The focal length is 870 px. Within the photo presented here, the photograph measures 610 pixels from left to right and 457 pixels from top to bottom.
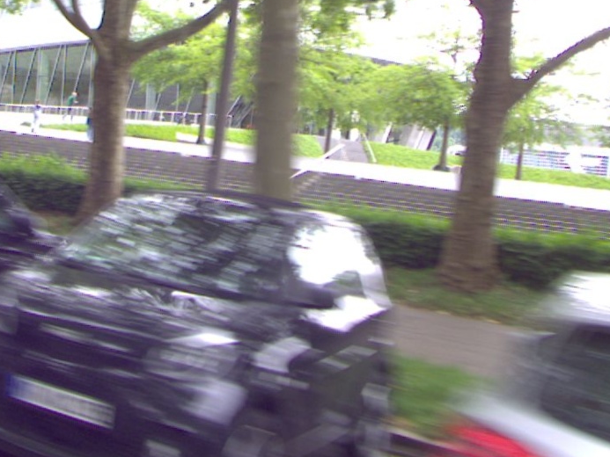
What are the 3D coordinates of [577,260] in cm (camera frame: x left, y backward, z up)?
(-428, -1468, -47)

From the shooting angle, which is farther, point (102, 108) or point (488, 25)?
point (102, 108)

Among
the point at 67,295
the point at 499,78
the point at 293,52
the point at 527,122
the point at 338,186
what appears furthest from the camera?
the point at 527,122

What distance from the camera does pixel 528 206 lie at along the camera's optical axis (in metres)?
25.4

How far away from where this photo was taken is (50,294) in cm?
411

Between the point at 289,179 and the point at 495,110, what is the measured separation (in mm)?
6845

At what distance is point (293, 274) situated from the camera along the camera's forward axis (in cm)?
444

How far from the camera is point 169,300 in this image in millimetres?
4138

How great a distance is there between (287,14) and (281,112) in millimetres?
813

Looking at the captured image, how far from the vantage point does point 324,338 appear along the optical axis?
4.60m

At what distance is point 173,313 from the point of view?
4015mm

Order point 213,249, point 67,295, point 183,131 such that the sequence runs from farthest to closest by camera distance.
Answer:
point 183,131 → point 213,249 → point 67,295

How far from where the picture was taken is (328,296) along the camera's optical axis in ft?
14.5

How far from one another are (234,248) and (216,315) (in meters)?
1.85

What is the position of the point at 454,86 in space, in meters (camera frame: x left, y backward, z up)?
(-6.63, -40.42, 6.23)

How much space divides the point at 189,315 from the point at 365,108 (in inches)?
1683

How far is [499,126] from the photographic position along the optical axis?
44.8 ft

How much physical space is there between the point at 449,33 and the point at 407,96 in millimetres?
3536

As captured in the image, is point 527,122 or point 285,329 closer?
point 285,329

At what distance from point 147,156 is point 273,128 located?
78.5 ft

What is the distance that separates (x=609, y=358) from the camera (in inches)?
104

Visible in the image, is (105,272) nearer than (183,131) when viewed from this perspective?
Yes

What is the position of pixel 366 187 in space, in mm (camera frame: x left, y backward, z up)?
(-1818, -27224, 1216)
